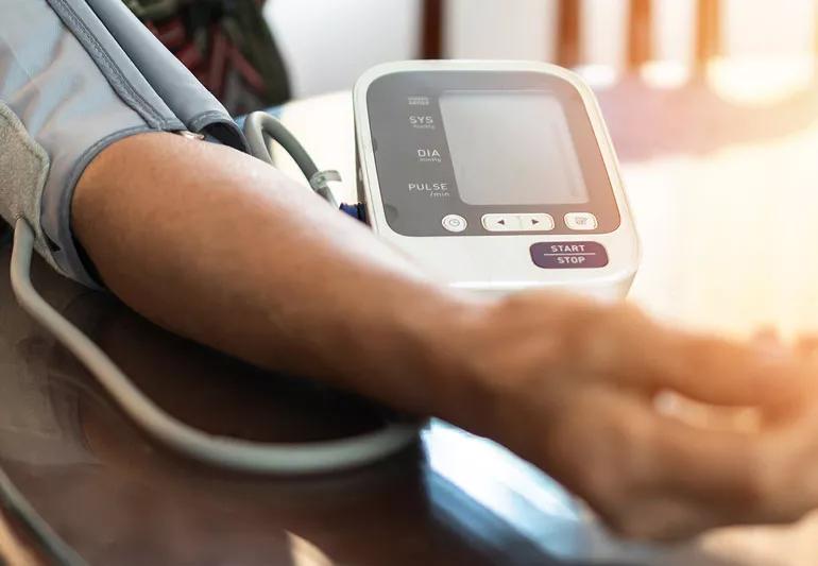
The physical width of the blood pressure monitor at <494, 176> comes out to 10.7 centimeters.
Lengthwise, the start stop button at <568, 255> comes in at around 3.2 centimeters.
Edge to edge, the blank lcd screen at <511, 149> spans 5.9 centimeters.
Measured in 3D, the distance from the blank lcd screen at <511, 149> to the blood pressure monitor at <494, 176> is 2.0 centimeters.
